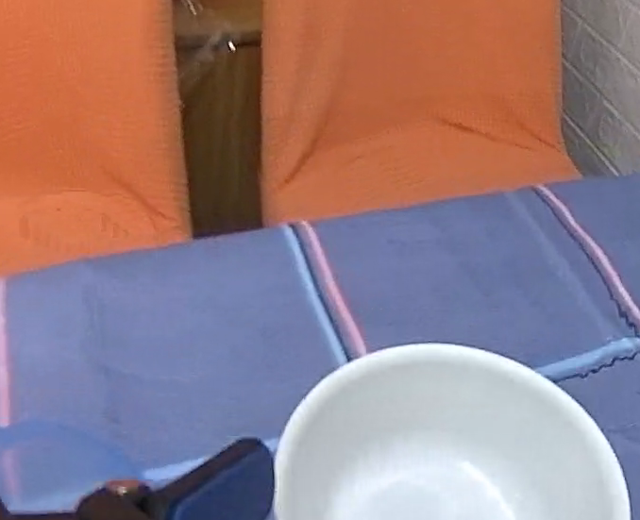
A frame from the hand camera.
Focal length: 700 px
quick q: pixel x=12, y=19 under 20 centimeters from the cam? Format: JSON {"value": false}
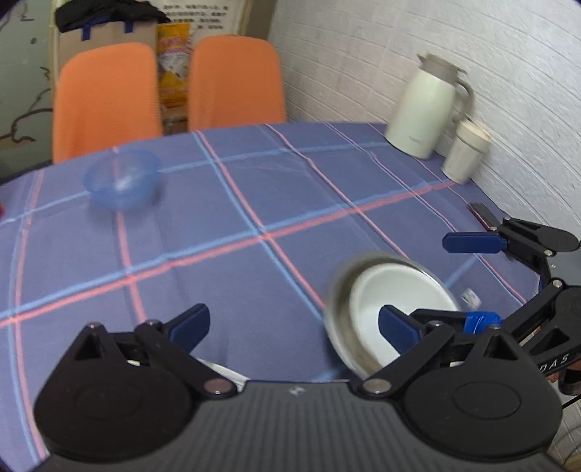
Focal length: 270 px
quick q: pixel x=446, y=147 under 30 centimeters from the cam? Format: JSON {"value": false}
